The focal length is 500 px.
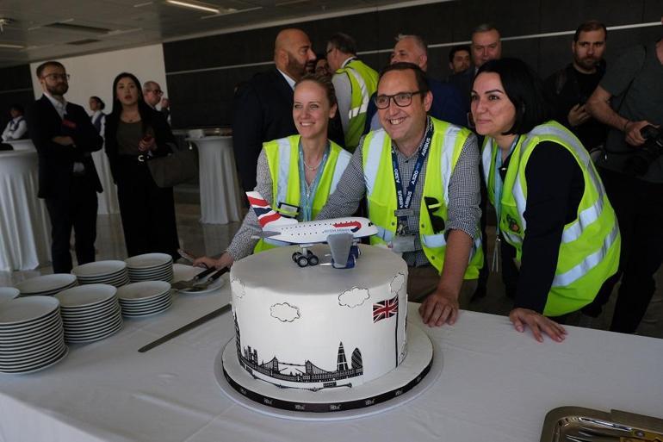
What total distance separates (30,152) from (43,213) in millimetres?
581

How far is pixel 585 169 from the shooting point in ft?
4.95

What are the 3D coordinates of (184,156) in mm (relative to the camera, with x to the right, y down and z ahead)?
(-1150, -506, 3934)

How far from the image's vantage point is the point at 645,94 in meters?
2.33

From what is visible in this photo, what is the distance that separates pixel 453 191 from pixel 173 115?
1248cm

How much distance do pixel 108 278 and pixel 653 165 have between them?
2.34 meters

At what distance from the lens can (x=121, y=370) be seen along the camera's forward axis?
111cm

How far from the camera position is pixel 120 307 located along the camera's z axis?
137 centimetres

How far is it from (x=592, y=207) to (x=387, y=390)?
98 cm

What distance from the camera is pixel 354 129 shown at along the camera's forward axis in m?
3.22

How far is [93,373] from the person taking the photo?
1.10m

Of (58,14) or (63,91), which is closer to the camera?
(63,91)

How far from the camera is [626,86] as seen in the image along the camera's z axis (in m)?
2.38

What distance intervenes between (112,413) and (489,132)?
131 cm

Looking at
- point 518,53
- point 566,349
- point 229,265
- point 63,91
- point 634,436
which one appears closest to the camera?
point 634,436

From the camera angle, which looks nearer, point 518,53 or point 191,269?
point 191,269

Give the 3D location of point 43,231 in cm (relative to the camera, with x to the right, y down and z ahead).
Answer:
(-265, 10, 463)

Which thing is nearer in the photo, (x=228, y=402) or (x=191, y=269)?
(x=228, y=402)

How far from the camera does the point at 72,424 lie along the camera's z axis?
0.92 metres

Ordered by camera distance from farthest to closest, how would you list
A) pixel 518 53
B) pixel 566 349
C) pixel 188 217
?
pixel 518 53
pixel 188 217
pixel 566 349

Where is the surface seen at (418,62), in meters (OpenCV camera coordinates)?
(0.54, -0.99, 3.13)

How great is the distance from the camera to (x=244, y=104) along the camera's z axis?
282cm

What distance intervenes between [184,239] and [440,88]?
3525 millimetres
